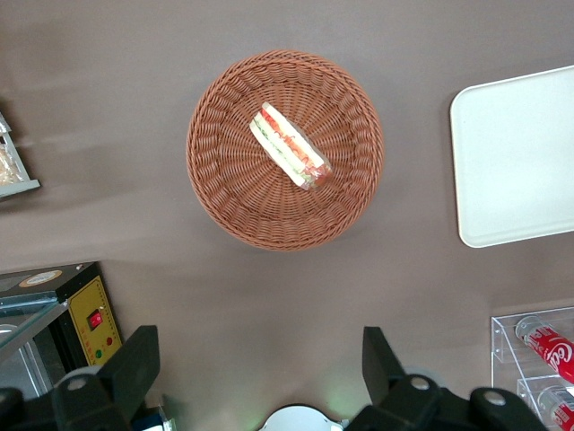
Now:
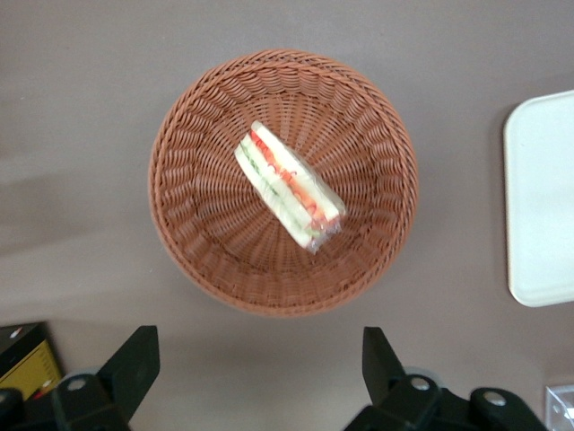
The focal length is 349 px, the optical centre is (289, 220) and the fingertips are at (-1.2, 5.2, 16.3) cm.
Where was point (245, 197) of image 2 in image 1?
[256, 160]
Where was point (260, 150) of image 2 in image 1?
[268, 122]
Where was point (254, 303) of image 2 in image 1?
[262, 239]
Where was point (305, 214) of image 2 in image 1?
[301, 163]
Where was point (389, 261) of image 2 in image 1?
[363, 208]
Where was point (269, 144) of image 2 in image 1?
[275, 117]
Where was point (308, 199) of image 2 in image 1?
[302, 154]
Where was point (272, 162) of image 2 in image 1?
[277, 130]
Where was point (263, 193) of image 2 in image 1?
[270, 152]
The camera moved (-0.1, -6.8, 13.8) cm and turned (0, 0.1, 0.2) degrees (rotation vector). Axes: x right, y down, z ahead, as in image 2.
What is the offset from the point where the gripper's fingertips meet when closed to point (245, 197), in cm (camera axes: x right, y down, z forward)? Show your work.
Same point in image 1: (256, 160)
Lens distortion: small
With the camera's turn undone = (256, 160) rotated by (0, -0.1, -0.2) degrees = (255, 160)
Shift in y = 160 − 197 = -37 px
Pixels from centre = 160 − 220 = -60 px
Depth = (focal length × move down − pixels from centre × move ahead) / shift = (349 × (-6.8) − (-60) × 13.8) / (-37) = (-2373.2 − (-828)) / (-37) = -1545.2 / (-37) = 41.8 cm
Right of the camera = (x − centre x) × depth / focal length = (245 − 289) × 41.8 / 349 = -5.3 cm
Down from the camera = (y − centre y) × depth / focal length = (197 − 220) × 41.8 / 349 = -2.8 cm
From the fingertips = (right, down, depth) − fingertips = (-5.3, -2.8, 41.8) − (-1.2, 5.2, 16.3) = (-4.1, -8.0, 25.5) cm
Is that point where the fingertips would close? no
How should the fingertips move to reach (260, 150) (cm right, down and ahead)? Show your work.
Same point in image 1: (268, 122)
Lens distortion: small
With the camera's turn undone = (268, 122) rotated by (0, -0.1, -0.2) degrees = (267, 122)
Shift in y = 122 − 150 = -28 px
Pixels from centre = 122 − 220 = -98 px
Depth = (focal length × move down − pixels from centre × move ahead) / shift = (349 × (-6.8) − (-98) × 13.8) / (-28) = (-2373.2 − (-1352.4)) / (-28) = -1020.8 / (-28) = 36.5 cm
Right of the camera = (x − centre x) × depth / focal length = (260 − 289) × 36.5 / 349 = -3.0 cm
Down from the camera = (y − centre y) × depth / focal length = (150 − 220) × 36.5 / 349 = -7.3 cm
From the fingertips = (right, down, depth) − fingertips = (-3.0, -7.3, 36.5) − (-1.2, 5.2, 16.3) = (-1.8, -12.5, 20.2) cm
Is that point where the fingertips would close? no
